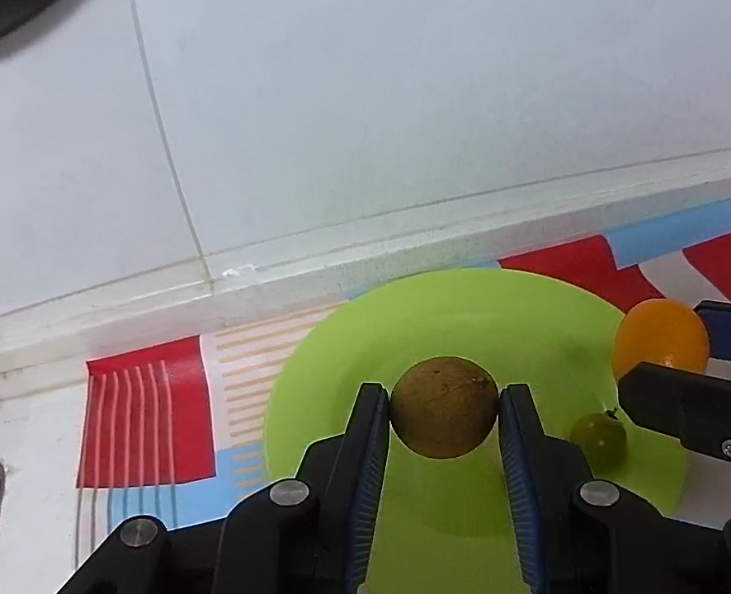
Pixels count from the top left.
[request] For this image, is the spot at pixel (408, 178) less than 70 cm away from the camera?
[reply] Yes.
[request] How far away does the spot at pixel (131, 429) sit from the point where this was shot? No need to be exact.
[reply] 27 cm.
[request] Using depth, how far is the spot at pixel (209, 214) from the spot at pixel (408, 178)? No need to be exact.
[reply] 12 cm.
